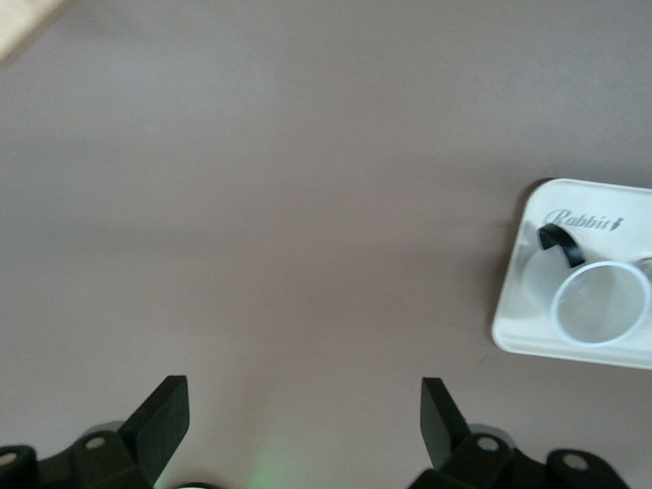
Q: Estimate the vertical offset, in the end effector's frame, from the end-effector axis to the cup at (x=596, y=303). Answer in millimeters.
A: 26 millimeters down
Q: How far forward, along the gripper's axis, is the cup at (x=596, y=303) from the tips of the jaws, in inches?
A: Around 11.3 inches
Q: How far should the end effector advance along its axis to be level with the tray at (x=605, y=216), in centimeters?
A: Around 29.2 centimeters
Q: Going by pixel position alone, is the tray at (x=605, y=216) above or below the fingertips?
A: Above
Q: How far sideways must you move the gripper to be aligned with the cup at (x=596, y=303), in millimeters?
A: 319 millimeters right
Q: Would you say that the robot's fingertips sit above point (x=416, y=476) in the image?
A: Yes
